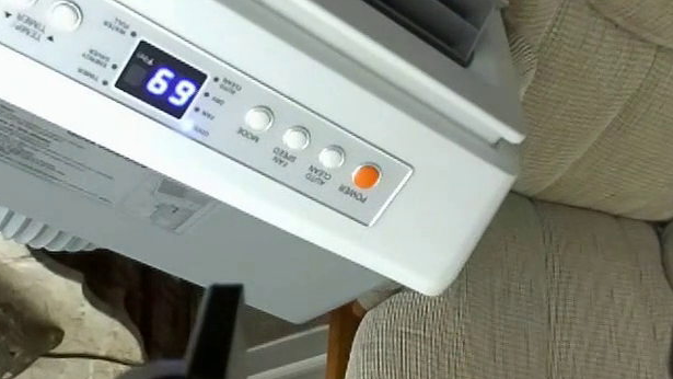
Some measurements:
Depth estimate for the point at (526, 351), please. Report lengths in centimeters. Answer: 97.0 cm
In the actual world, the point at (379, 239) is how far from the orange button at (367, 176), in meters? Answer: 0.047 m
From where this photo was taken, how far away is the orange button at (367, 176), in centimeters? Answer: 48.7 cm
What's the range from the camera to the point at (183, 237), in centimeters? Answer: 53.8 cm
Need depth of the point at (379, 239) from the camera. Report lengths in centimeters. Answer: 51.2 cm
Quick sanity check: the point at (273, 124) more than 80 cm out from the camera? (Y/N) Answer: N
